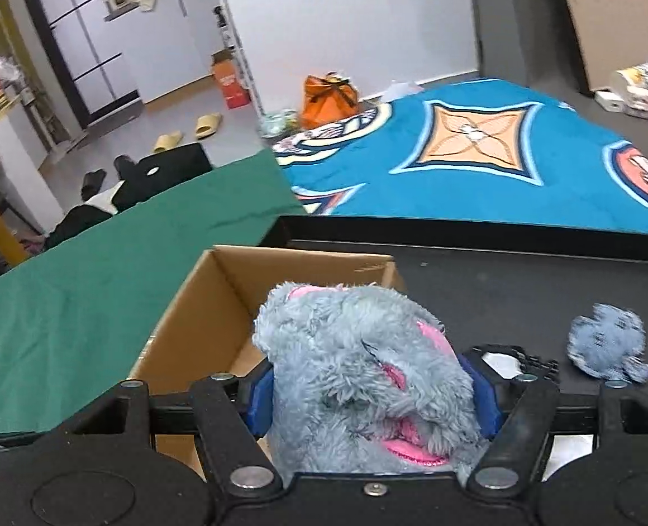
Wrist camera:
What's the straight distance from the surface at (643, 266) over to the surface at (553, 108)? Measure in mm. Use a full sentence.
The real-world distance between the surface at (643, 266) and the surface at (553, 108) is approximately 314 millimetres.
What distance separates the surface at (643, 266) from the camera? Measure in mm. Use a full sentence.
Along the camera's viewing axis, the surface at (643, 266) is 287 millimetres out.
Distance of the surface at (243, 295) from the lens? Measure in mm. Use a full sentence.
The depth of the surface at (243, 295) is 341 millimetres.
